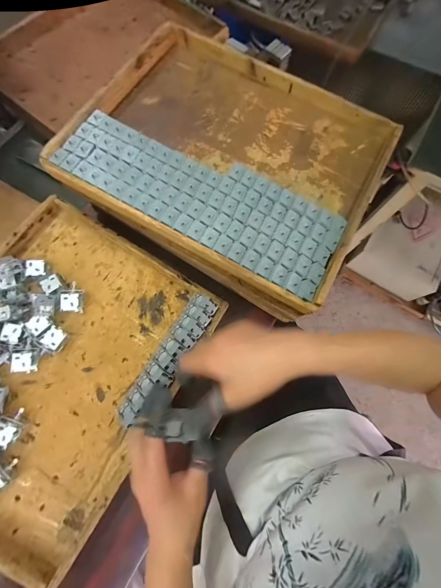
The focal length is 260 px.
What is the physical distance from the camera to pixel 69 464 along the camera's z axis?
433 millimetres

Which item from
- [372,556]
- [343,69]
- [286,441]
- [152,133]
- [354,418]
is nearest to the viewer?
[372,556]

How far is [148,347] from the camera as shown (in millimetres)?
484

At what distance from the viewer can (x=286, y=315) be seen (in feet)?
1.51

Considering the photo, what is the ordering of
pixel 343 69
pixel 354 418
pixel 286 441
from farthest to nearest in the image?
pixel 343 69 → pixel 354 418 → pixel 286 441

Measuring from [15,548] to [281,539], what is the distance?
410 millimetres

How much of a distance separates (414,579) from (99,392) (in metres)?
0.44

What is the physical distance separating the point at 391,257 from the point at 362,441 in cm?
87.5

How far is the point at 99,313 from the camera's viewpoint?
1.581 feet

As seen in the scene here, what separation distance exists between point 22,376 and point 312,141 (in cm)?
66.0

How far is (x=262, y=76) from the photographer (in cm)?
48.8

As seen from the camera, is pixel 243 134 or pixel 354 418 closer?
pixel 354 418

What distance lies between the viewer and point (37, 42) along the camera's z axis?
1.980 feet

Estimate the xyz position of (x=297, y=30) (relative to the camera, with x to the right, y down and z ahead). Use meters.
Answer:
(0.192, -0.657, 0.615)

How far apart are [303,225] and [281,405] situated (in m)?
0.34

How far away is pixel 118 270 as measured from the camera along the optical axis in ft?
1.65

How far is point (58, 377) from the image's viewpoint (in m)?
0.45

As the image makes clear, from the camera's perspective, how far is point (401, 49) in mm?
715

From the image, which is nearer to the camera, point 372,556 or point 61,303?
point 372,556

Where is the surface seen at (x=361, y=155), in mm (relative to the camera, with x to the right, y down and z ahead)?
(265, -262, 468)

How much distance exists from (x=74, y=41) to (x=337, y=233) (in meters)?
0.79

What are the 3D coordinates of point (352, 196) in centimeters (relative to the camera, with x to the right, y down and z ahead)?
(23.5, -17.3, 44.4)

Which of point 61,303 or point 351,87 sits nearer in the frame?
point 61,303
